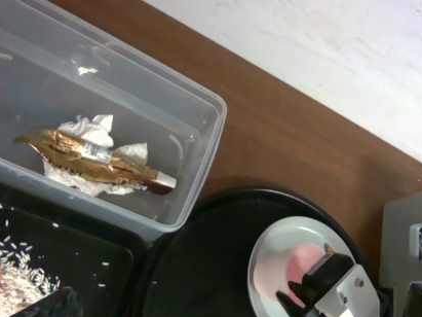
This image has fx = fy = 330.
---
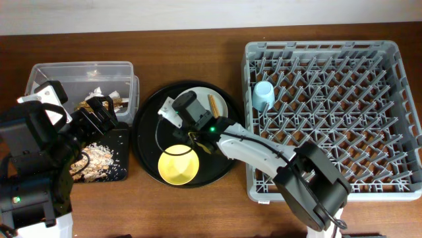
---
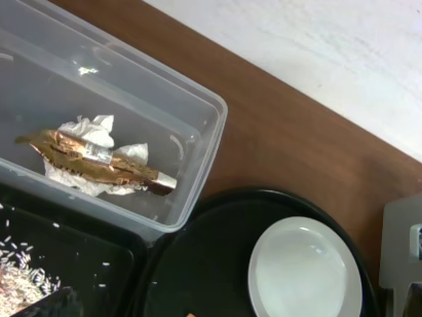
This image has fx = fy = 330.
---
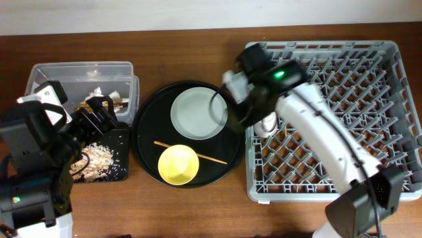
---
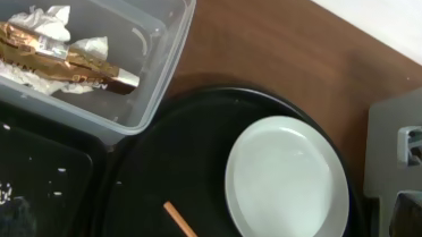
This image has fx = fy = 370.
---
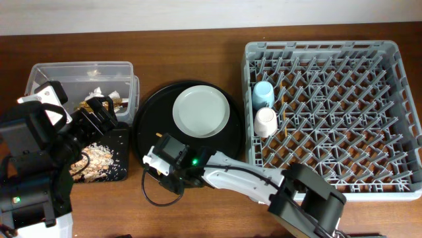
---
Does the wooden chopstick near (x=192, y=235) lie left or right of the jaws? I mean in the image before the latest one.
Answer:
Left.
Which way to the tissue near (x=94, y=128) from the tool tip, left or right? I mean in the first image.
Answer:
Left.
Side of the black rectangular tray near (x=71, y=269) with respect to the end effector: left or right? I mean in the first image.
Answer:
Left.
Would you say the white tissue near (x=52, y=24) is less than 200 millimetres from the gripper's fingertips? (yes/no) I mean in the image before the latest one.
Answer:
No.
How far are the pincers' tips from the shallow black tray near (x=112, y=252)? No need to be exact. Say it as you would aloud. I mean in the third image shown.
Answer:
Three hundred thirty-six millimetres.
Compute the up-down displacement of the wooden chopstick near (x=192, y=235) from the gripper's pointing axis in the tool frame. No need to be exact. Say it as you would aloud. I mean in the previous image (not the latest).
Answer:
Down by two hundred sixty-six millimetres.
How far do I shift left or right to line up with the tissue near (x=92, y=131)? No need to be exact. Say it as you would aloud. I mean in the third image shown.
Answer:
Left by one hundred seventy-seven millimetres.
